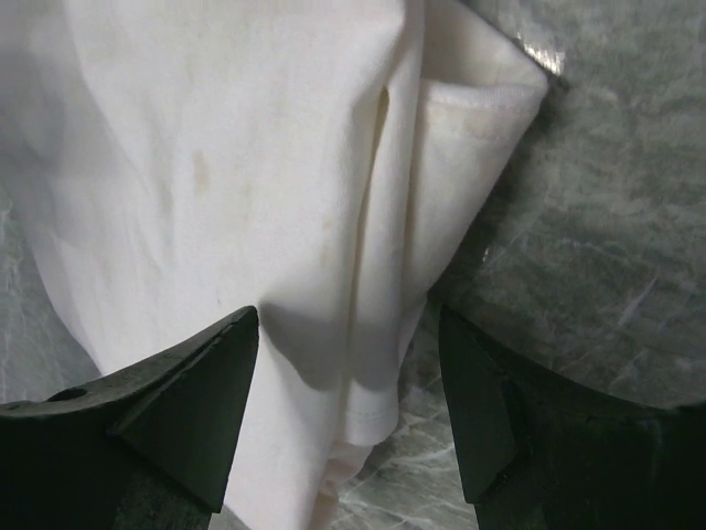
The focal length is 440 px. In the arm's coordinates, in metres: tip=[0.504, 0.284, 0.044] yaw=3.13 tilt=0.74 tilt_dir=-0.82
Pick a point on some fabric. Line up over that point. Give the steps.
Fabric: pixel (295, 159)
Where the gripper would land: (346, 316)
Offset right in the image ≈ -0.011 m
Offset up in the image ≈ 0.054 m
Image right, in the arm's axes = (cos(yaw), sin(yaw)) = (cos(3.13), sin(3.13)) = (-1.000, 0.012)
Image up, in the arm's axes = (-sin(yaw), cos(yaw)) = (-0.012, -1.000)
Move = offset right × image right + offset up × image up = -0.011 × (-1.000, 0.012) + 0.054 × (-0.012, -1.000) = (0.010, -0.054) m
Target = tip + move = (0.504, 0.284) + (0.010, -0.054) = (0.514, 0.230) m
Length of the move = √(0.010² + (-0.054)²) = 0.055 m
Lined up before the move (within 0.02 m)? 0.055 ≥ 0.02, so no
